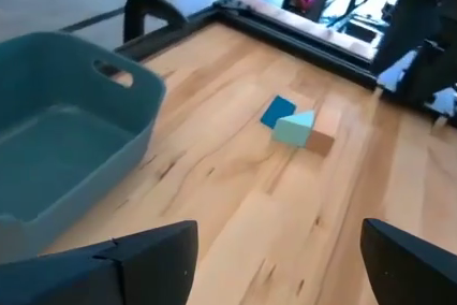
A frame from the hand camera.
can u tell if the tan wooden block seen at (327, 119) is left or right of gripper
right
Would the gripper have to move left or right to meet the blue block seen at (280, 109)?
right
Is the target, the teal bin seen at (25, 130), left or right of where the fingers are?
left
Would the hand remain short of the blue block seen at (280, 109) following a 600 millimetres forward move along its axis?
no
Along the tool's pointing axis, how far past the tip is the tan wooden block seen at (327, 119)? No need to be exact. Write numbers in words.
three hundred forty-three millimetres
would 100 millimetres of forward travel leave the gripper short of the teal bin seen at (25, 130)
yes
